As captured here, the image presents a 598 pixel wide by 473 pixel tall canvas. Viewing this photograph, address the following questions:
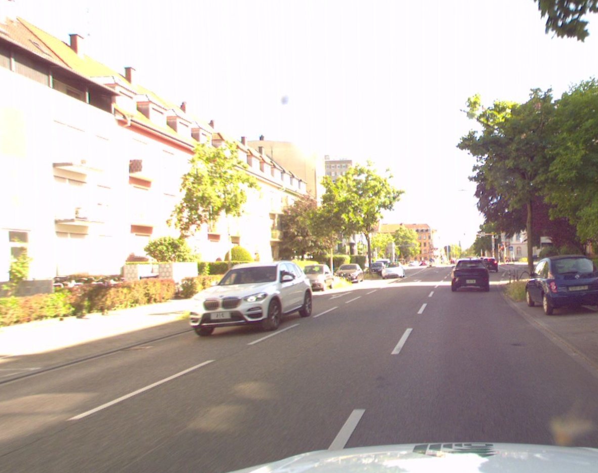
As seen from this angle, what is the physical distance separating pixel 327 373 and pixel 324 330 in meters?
4.23

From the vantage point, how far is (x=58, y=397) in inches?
282

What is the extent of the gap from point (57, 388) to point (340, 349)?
12.6 feet

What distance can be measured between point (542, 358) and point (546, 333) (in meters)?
2.60

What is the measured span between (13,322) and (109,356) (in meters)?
6.96

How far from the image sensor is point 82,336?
550 inches

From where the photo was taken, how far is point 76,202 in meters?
30.5

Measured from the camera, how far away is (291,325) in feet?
41.8

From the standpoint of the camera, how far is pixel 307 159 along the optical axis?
72554mm

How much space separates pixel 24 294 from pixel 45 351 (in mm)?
6856

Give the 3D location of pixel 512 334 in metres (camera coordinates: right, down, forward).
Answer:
(4.18, 1.92, 8.98)

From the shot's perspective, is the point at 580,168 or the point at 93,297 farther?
the point at 93,297

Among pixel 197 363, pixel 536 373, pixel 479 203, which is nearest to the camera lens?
pixel 536 373

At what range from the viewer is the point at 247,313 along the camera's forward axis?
11997mm

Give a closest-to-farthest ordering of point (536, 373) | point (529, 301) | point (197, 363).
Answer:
point (536, 373) < point (197, 363) < point (529, 301)

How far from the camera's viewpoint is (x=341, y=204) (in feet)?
108

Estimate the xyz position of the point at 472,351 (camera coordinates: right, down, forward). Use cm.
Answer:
(282, 185, 758)

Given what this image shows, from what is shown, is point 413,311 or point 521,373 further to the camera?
point 413,311

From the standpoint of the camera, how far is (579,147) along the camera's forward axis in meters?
14.1

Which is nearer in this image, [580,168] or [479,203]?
[580,168]

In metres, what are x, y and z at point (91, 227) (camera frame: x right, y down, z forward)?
(-10.46, -0.45, 31.22)

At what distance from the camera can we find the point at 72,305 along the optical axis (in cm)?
1845

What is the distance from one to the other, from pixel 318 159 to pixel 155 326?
65794 millimetres
